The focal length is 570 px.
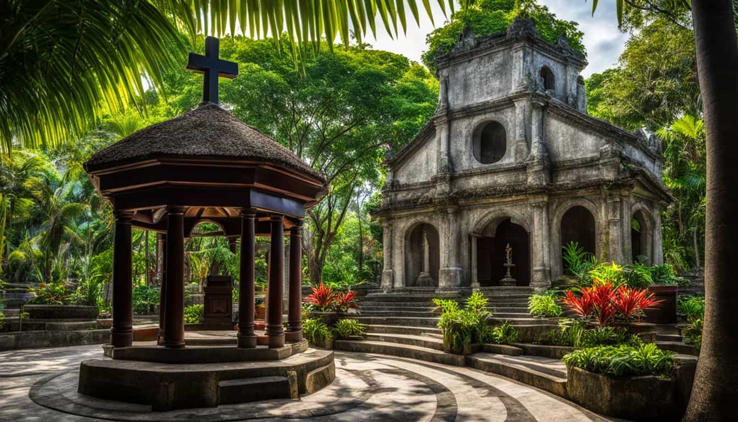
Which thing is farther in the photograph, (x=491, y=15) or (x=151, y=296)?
(x=491, y=15)

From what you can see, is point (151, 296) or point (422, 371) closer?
point (422, 371)

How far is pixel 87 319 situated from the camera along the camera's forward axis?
16.2 metres

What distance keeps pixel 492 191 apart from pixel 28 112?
17060 millimetres

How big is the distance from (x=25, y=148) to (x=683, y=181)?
79.9ft

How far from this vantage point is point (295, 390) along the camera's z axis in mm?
7359

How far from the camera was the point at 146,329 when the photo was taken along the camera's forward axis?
9.80m

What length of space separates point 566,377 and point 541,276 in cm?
979

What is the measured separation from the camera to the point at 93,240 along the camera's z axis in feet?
108

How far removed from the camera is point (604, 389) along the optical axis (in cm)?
702

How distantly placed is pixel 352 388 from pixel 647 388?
155 inches

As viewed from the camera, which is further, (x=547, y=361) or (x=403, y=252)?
(x=403, y=252)

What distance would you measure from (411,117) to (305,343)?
18.3 metres

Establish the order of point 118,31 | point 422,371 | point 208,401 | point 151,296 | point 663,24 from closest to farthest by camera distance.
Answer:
point 118,31 → point 208,401 → point 422,371 → point 151,296 → point 663,24

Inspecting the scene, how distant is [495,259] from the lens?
72.3 feet

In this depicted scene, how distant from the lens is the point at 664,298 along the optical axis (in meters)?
12.4

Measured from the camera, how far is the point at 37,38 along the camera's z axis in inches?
121

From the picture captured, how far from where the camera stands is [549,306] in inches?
564

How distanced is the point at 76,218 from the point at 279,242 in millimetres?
39302

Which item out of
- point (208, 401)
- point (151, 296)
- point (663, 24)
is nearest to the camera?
point (208, 401)

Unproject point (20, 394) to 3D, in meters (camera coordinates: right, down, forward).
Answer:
(-4.45, 2.34, 7.25)

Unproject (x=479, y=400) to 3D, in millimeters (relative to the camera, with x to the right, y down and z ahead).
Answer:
(1528, 2620, 7840)

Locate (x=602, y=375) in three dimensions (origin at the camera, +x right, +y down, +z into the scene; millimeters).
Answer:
(2925, 2052, 7105)
